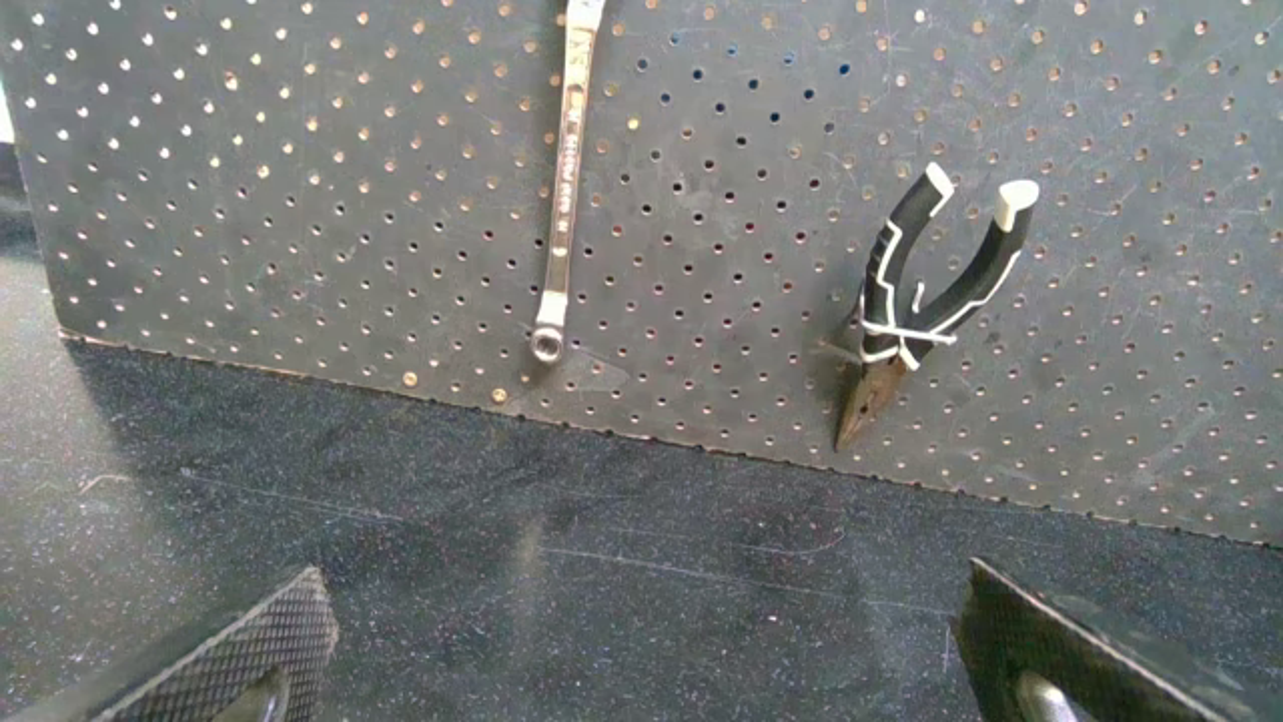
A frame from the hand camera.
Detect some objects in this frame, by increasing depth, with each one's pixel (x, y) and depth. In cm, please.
black-handled pliers: [899, 331], 30.4 cm
silver metal wrench: [564, 213], 31.9 cm
black perforated pegboard: [341, 191], 33.0 cm

